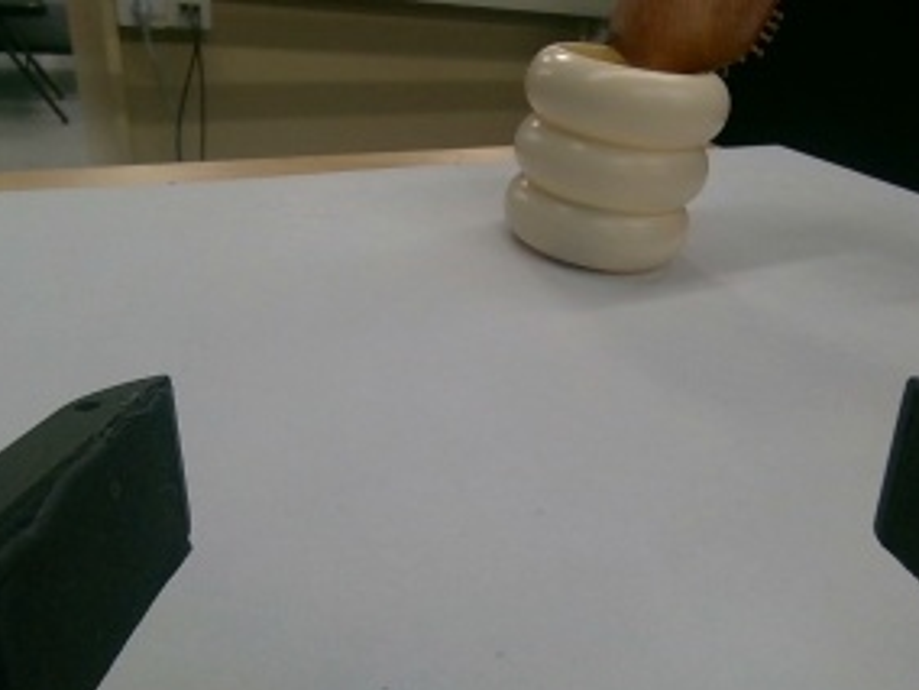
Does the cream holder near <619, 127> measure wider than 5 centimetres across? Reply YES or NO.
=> YES
